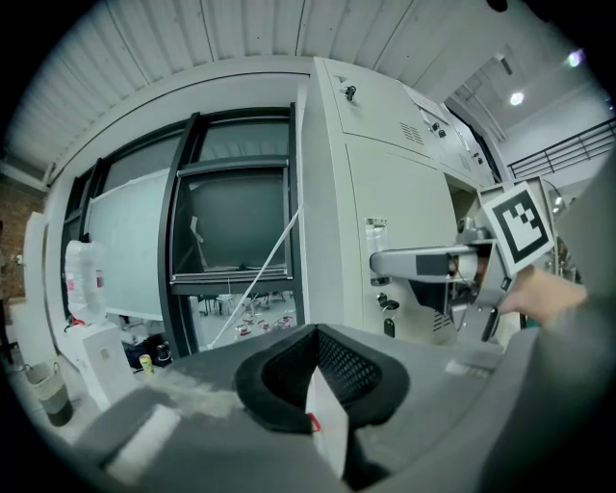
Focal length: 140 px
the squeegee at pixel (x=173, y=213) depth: no squeegee in view
handle pixel: (x=376, y=231)
